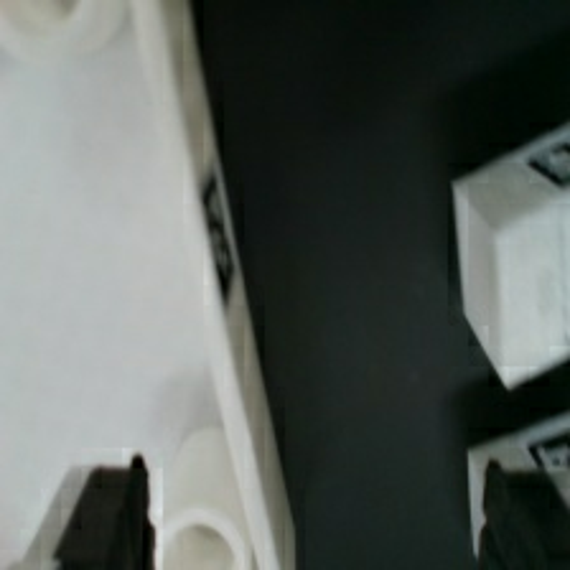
### How far away does the leg at (522, 255) sit from the point where this was shot in inches? Round it. Return JSON.
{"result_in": 4}

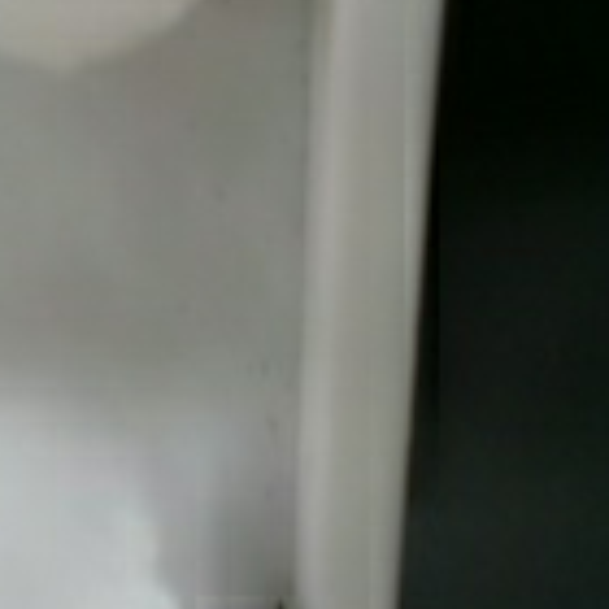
### How far away does point (489, 485) sit from the point where this was shot in inches? Round it. Return JSON.
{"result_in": 4}

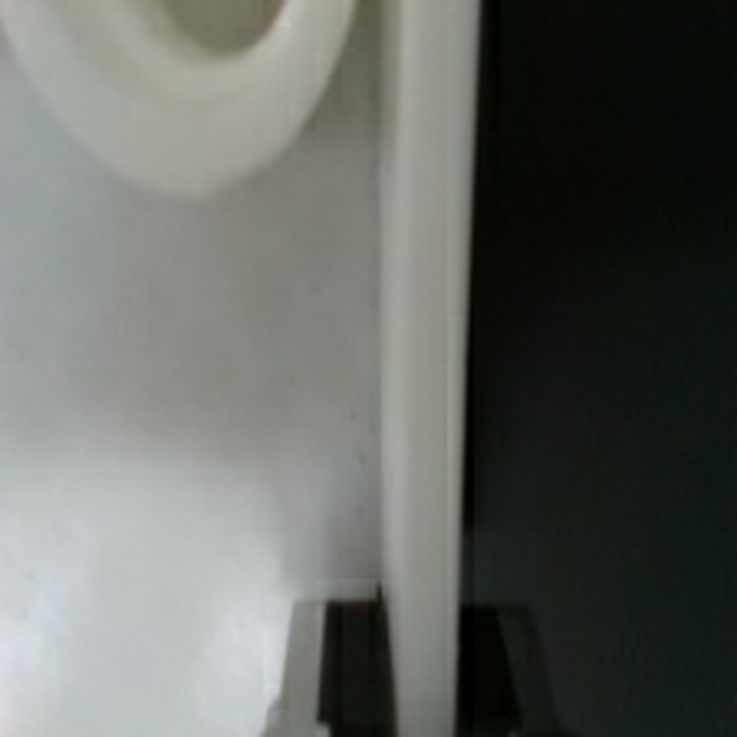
### How far away does point (179, 343) sit from the point where this was shot in inches? Round it. Return JSON.
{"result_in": 4}

